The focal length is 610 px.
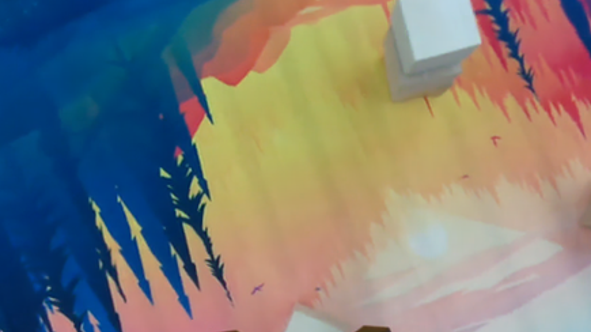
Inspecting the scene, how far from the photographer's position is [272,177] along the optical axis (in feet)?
1.167

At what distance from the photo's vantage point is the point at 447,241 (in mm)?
352

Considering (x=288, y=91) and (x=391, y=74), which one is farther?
(x=288, y=91)

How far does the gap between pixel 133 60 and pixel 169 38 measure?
0.079 feet

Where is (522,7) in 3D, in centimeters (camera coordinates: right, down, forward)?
(13.2, -9.2, 35.9)

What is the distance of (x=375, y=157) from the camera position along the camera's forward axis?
35.6cm

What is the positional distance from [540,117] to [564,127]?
0.049 feet

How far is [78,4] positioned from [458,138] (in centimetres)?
23.5

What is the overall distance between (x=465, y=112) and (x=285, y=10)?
120mm

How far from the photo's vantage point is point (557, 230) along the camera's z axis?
1.152ft

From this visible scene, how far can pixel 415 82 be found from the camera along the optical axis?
0.304 metres

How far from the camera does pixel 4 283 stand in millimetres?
354

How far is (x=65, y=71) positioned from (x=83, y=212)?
83 mm

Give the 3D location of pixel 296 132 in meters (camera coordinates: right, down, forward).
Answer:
(0.001, -0.019, 0.357)

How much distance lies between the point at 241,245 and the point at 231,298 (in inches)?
1.21

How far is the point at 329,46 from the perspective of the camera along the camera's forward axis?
36.0cm

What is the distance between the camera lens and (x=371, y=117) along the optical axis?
0.357 metres

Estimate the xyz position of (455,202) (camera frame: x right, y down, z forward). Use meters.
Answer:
(0.093, 0.021, 0.353)

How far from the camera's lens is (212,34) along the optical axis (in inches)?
14.23

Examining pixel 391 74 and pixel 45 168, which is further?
pixel 45 168

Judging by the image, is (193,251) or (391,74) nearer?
(391,74)
